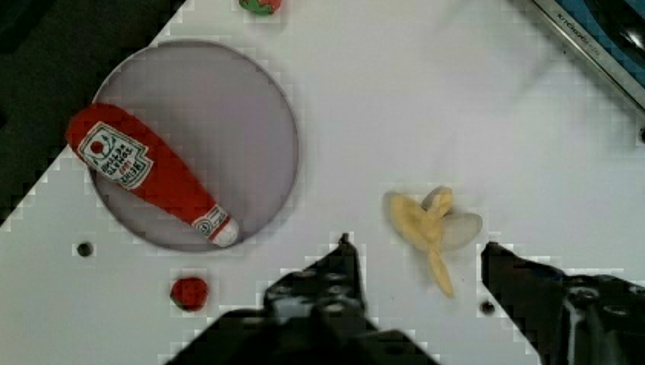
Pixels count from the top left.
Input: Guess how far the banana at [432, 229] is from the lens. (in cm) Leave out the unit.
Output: 56.3
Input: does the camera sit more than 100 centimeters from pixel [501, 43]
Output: no
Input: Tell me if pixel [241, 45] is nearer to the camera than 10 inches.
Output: no
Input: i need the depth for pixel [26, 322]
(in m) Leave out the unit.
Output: 0.571
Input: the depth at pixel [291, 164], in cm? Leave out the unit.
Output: 56.5
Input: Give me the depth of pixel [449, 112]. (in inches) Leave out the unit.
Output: 22.7
